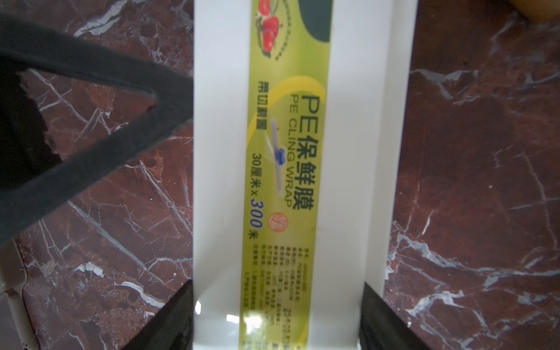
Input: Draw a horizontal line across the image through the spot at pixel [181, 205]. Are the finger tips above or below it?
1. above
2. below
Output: 2
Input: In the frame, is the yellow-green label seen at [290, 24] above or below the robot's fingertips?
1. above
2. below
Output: 1
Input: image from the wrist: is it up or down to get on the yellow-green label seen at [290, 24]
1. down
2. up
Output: 2
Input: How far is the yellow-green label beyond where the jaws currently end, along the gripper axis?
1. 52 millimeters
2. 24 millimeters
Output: 2
